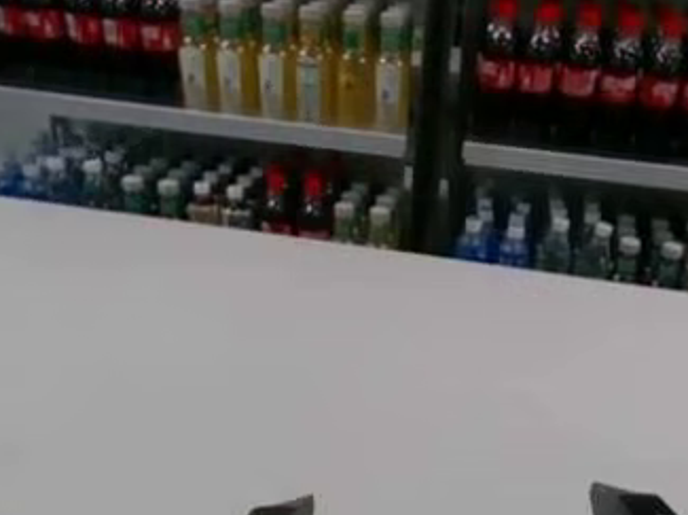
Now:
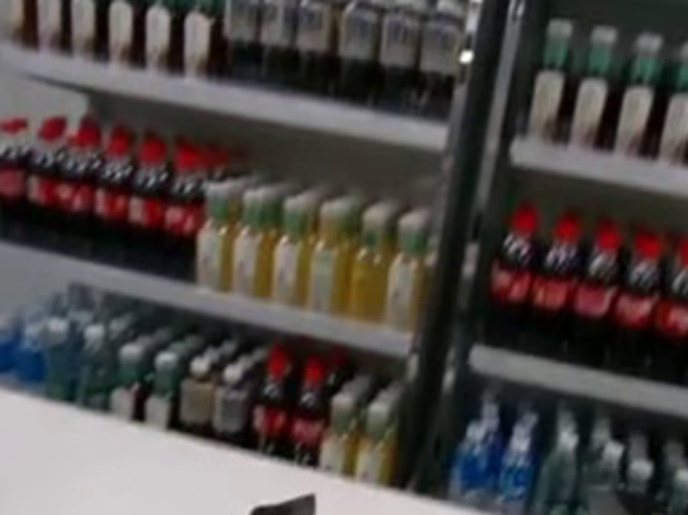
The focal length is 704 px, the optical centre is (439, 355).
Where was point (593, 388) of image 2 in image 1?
[582, 171]
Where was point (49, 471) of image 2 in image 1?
[127, 261]
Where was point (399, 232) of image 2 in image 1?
[381, 28]
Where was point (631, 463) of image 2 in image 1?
[621, 238]
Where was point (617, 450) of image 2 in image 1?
[607, 228]
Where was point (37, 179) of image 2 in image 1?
[0, 8]
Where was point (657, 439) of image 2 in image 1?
[644, 217]
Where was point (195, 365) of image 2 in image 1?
[197, 189]
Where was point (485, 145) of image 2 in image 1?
out of view
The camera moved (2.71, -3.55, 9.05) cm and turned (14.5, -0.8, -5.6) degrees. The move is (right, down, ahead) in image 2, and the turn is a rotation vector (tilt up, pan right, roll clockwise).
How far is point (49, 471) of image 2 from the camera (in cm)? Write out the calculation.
Same point in image 1: (127, 261)
Lens distortion: small
With the camera's turn undone = (127, 261) rotated by (-14.5, 0.8, 5.6) degrees = (143, 411)
Shift in x = 143 - 49 = 94 px
Pixels from centre = 143 - 439 = -296 px
Depth = (focal length · move right - pixels from centre · move ahead) / shift = (704 · 2.71 - (-296) · 9.05) / 94 = (1907.84 - (-2678.8)) / 94 = 4586.64 / 94 = 48.8 cm
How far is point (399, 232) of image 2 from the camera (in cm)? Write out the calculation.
Same point in image 1: (381, 28)
Lens distortion: small
With the camera's turn undone = (381, 28) rotated by (-14.5, 0.8, 5.6) degrees = (416, 222)
Shift in x = 416 - 399 = 17 px
Pixels from centre = 416 - 439 = -23 px
Depth = (focal length · move right - pixels from centre · move ahead) / shift = (704 · 2.71 - (-23) · 9.05) / 17 = (1907.84 - (-208.15)) / 17 = 2115.99 / 17 = 124.5 cm
